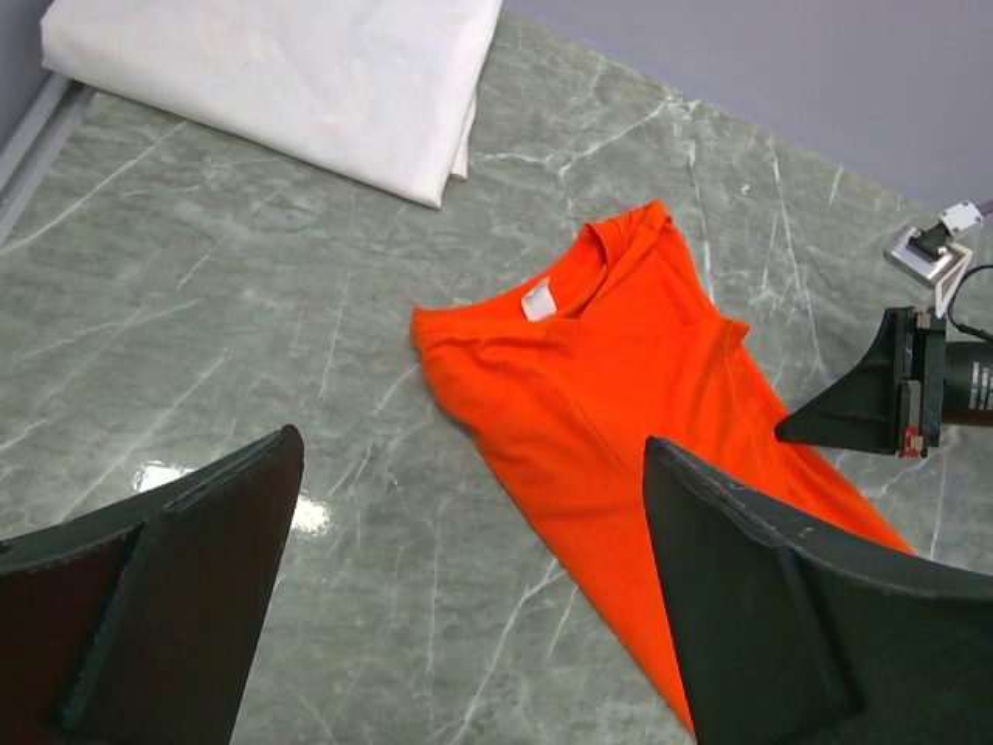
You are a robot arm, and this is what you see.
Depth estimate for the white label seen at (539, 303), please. 43.4 cm
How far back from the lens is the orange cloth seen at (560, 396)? 40.9 cm
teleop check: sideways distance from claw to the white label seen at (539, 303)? 3.5 cm right
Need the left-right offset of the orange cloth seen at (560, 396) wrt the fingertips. 4.8 cm right
